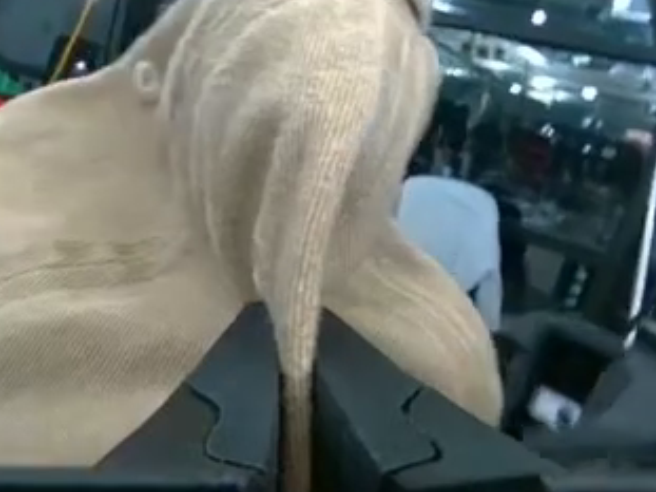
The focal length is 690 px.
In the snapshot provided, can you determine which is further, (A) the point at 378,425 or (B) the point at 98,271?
(B) the point at 98,271

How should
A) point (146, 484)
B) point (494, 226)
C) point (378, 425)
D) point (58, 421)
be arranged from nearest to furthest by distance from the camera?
1. point (146, 484)
2. point (378, 425)
3. point (58, 421)
4. point (494, 226)

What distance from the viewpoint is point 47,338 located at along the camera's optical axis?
123 millimetres

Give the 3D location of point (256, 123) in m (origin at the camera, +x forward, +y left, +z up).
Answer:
(0.117, 0.013, 0.021)

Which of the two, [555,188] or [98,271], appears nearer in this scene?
[98,271]

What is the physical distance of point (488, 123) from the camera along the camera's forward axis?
3.614m

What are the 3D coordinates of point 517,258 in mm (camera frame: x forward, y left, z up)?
(3652, -927, -59)

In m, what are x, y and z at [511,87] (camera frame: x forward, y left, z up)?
(3.555, -0.885, 0.788)

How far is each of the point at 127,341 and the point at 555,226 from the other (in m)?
3.634

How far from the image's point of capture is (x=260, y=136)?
116 mm

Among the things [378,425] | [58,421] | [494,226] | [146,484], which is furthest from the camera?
[494,226]

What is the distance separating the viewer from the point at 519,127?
3574mm

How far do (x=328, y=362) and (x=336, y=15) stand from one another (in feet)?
0.216

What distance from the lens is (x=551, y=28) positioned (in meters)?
3.413

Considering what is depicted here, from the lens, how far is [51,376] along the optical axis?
0.122 metres

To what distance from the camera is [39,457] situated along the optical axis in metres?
0.119

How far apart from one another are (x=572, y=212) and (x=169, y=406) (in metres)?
3.670

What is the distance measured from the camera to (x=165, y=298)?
0.418ft

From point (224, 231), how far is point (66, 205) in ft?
0.149

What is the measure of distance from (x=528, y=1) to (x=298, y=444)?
3.669 meters

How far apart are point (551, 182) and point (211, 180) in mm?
3617

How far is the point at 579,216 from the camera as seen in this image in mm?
3539

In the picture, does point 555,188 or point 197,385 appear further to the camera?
point 555,188
